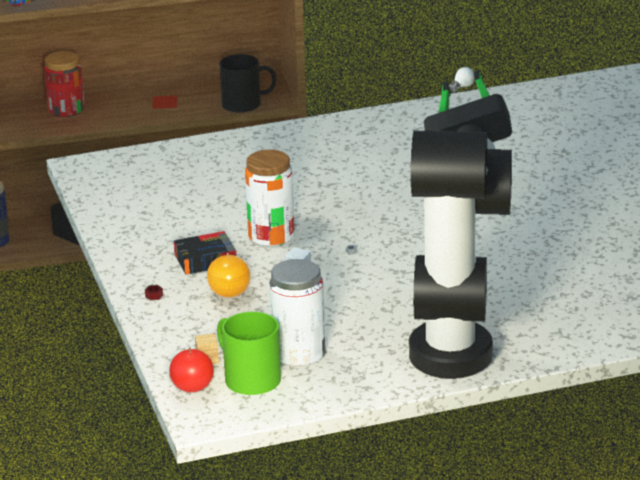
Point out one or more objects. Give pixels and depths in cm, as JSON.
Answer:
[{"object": "jar", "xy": [298, 311], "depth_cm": 350.8}, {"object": "bulb", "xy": [462, 79], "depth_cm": 365.8}]

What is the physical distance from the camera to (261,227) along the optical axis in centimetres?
386.4

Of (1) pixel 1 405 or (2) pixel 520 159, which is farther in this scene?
(1) pixel 1 405

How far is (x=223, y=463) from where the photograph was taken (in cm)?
451.5

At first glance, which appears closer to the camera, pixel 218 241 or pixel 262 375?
pixel 262 375

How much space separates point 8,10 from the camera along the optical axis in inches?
193.24

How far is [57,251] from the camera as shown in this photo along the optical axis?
5.22 metres

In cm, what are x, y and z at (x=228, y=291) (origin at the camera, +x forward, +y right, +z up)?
(371.6, -14.5, -8.2)

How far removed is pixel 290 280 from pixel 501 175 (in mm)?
357

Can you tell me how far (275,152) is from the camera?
386.1 centimetres

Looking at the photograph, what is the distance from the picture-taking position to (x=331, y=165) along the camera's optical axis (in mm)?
4130

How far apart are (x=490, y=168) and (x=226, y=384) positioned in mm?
517

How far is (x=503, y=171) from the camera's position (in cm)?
339.8

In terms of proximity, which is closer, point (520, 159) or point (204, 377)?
point (204, 377)

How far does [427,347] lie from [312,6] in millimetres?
2968

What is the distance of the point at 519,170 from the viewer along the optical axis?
4.09m

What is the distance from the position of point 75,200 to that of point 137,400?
0.78 metres

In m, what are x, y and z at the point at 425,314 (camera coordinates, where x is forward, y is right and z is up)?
(3.487, 0.157, -0.111)
